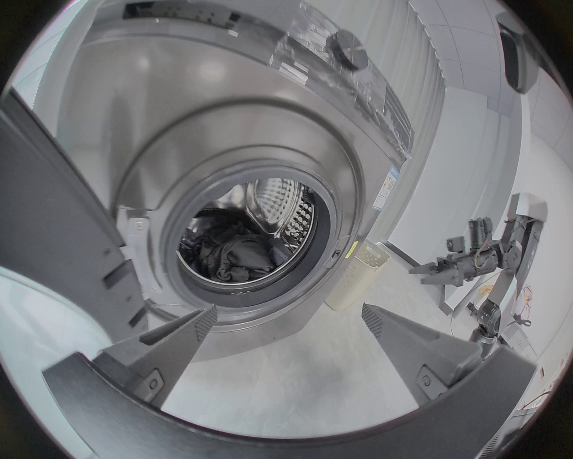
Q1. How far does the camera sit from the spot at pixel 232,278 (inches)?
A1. 14.6 in

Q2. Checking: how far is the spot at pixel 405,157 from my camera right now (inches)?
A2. 11.3 in

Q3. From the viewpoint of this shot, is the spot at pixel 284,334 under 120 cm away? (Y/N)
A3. Y

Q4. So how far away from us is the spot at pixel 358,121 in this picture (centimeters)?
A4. 18.4 cm

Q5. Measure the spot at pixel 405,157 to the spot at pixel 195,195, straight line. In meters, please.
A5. 0.420 m

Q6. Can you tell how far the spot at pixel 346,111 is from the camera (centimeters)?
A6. 16.7 cm

